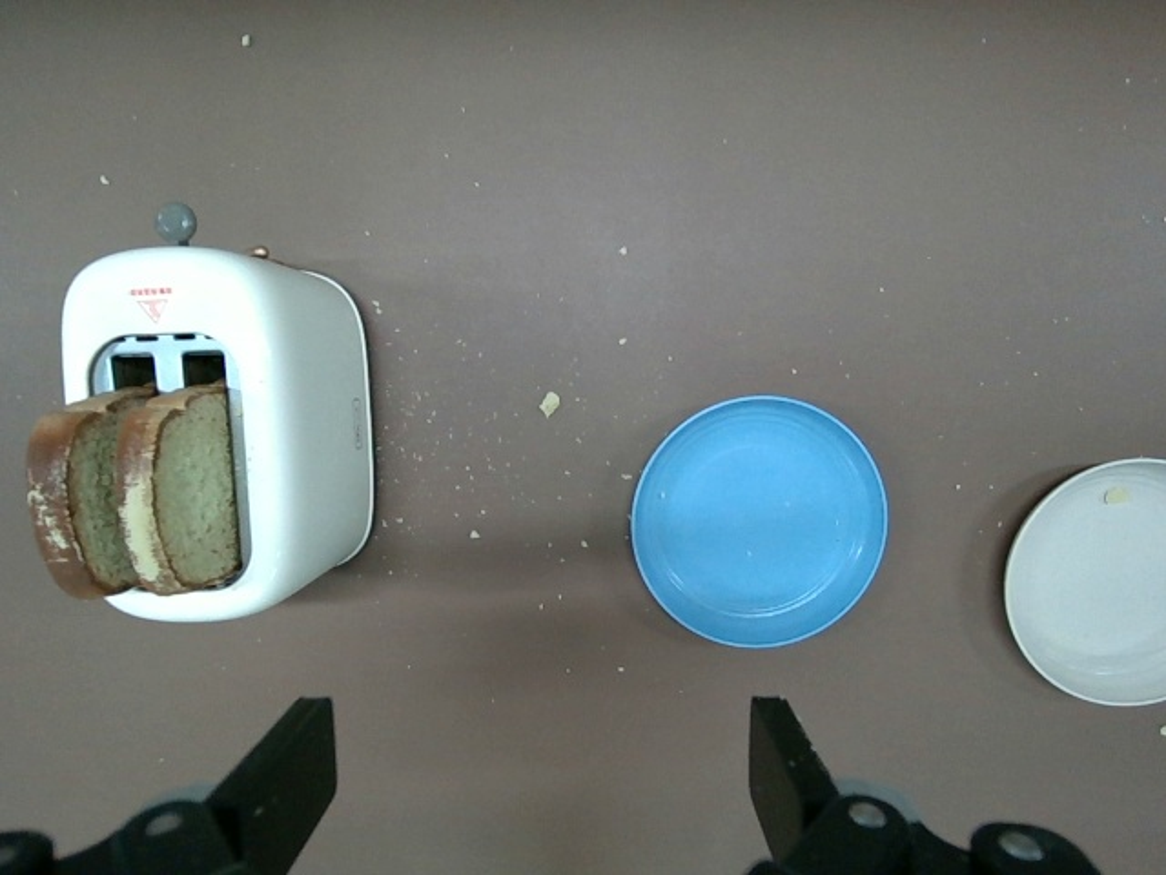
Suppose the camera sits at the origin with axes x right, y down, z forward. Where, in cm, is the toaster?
(-23.7, -7.3, 39.9)
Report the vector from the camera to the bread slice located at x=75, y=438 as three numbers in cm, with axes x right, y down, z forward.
(-25.3, -0.4, 34.5)
